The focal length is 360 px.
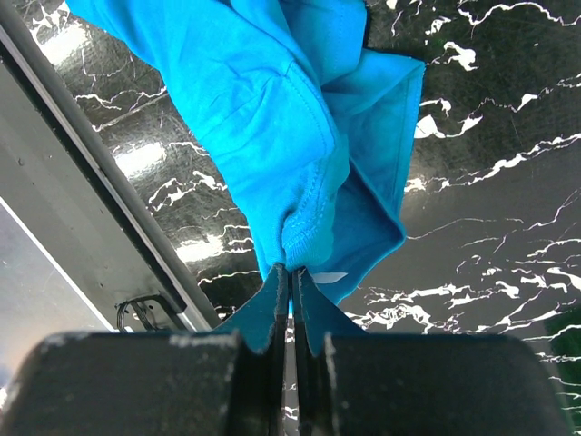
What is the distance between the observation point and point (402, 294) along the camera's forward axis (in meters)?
0.32

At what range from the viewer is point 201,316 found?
42.1 cm

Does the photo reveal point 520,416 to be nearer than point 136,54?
Yes

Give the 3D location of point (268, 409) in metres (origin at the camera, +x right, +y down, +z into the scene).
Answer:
(-0.004, 0.032, 0.061)

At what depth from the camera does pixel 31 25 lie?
10.71 inches

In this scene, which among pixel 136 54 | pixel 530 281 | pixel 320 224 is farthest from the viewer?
pixel 530 281

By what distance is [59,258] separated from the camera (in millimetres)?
405

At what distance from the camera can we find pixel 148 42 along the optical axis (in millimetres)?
233

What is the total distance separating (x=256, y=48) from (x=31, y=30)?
0.687 ft

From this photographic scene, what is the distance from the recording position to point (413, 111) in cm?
23.3

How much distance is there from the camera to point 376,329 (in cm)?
35.0

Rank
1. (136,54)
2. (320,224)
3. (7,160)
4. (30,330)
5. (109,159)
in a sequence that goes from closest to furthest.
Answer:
(320,224)
(136,54)
(109,159)
(7,160)
(30,330)

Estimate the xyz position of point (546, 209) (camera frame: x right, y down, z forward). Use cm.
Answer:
(18.1, -0.9, 25.1)

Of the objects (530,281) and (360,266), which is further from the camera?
(530,281)

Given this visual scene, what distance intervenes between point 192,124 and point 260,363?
0.20 meters

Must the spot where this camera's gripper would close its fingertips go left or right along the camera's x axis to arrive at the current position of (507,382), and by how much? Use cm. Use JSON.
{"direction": "right", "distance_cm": 2.1}

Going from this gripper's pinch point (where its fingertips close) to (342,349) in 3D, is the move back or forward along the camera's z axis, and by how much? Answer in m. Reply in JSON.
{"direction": "back", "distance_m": 0.116}

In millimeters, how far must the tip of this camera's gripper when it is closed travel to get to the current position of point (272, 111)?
92

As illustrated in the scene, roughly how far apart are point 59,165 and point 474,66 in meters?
0.36

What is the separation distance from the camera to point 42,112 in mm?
313

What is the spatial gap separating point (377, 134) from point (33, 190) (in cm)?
34.4

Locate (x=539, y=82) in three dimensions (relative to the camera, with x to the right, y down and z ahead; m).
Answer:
(0.149, -0.085, 0.213)

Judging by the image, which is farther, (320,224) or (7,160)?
(7,160)

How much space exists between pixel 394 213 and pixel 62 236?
1.151 ft

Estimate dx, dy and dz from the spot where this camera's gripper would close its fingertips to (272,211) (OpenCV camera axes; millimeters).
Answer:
(-8, -24, 10)

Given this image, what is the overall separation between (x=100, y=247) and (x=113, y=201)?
0.07 meters

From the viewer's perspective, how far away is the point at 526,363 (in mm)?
32
